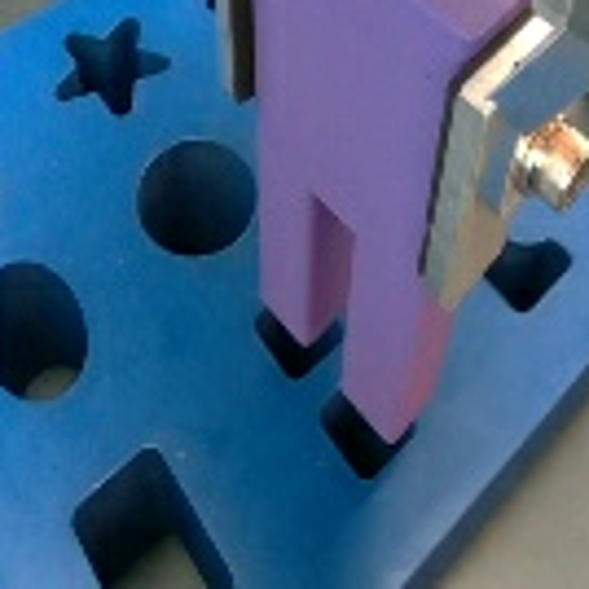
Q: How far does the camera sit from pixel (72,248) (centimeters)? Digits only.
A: 23.6
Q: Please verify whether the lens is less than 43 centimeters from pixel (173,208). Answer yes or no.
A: Yes.
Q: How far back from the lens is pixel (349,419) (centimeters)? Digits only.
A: 23.6
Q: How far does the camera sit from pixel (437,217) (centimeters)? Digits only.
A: 12.9
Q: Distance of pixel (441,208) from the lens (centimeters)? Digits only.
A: 12.5
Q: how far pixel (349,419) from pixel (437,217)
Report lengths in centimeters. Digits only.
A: 11.6
